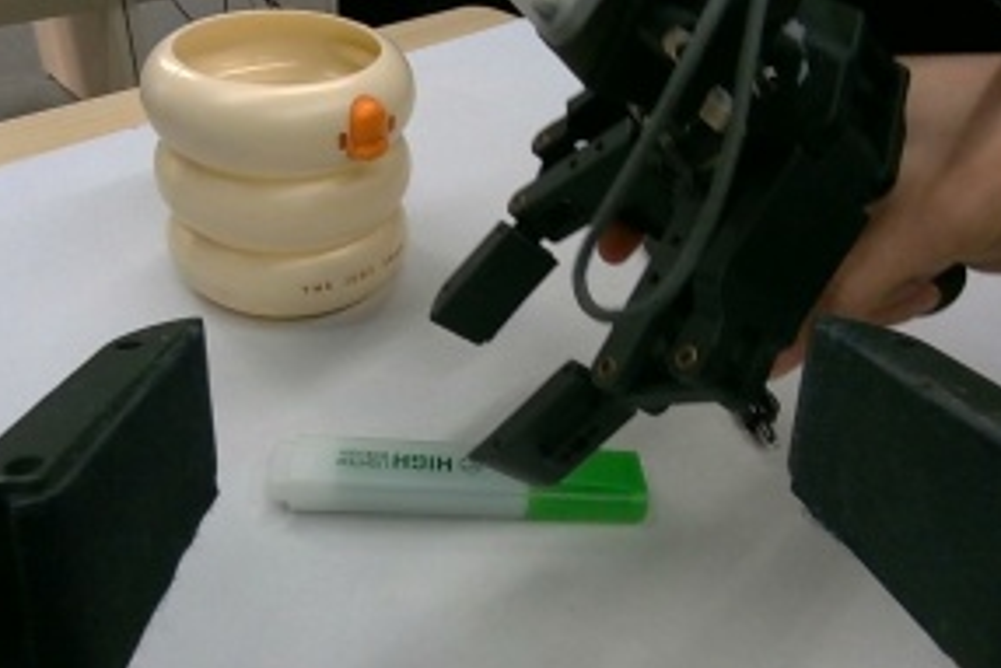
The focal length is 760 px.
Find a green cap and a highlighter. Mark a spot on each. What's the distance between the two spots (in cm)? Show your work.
Green cap: at (600, 494), depth: about 24.0 cm
Highlighter: at (334, 473), depth: about 23.7 cm
Difference across the image: about 8.4 cm
Depth difference = 24.0 - 23.7 = 0.3 cm
Total distance = sqrt(difference across the image^2 + depth difference^2) = sqrt(8.4^2 + 0.3^2) = 8.4 cm
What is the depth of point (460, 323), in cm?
24.8
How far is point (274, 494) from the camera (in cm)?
23.6
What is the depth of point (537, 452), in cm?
19.5
